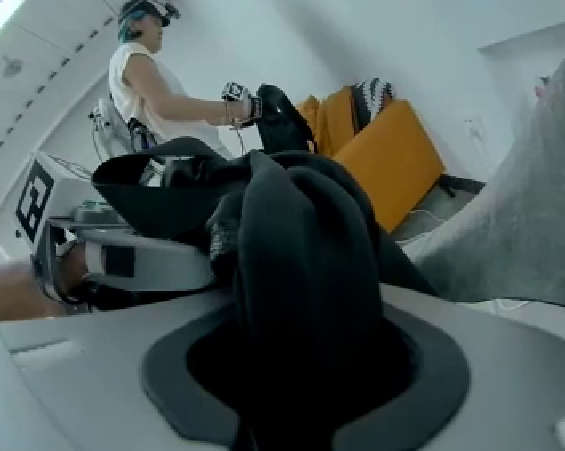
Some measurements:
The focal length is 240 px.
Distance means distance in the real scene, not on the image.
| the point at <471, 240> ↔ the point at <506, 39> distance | 22.5 cm |
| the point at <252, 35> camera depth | 128.9 cm |
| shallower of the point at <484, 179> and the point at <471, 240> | the point at <471, 240> |
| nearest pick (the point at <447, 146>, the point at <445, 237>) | the point at <445, 237> |
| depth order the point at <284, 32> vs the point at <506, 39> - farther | the point at <284, 32> |
